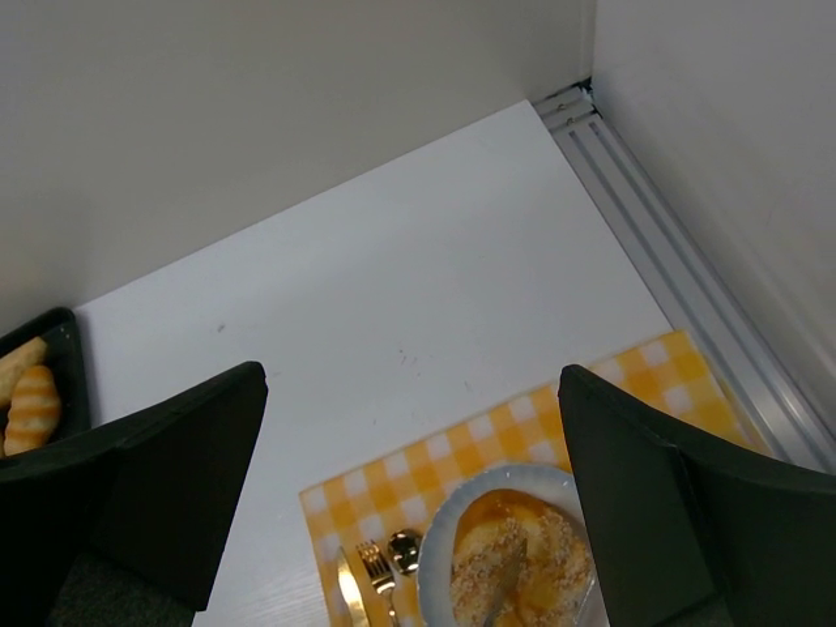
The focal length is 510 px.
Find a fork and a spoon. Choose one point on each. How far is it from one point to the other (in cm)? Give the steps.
Fork: at (379, 568), depth ≈ 52.8 cm
Spoon: at (405, 542), depth ≈ 52.6 cm
Offset in the image plane ≈ 3.9 cm
Depth offset = 52.8 - 52.6 = 0.2 cm
Distance = sqrt(offset in the image plane^2 + depth offset^2) = sqrt(3.9^2 + 0.2^2) = 3.9 cm
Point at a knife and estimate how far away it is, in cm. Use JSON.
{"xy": [349, 588], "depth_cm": 52.9}
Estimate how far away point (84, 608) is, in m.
0.08
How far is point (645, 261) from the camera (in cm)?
61.0
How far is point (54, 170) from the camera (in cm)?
56.6
